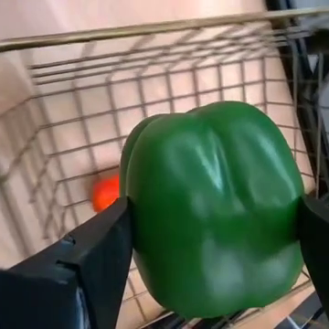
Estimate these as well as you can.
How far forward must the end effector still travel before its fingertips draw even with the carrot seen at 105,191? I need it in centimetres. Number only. 13.1
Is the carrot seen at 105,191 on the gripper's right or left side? left
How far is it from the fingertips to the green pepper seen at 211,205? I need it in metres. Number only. 0.017
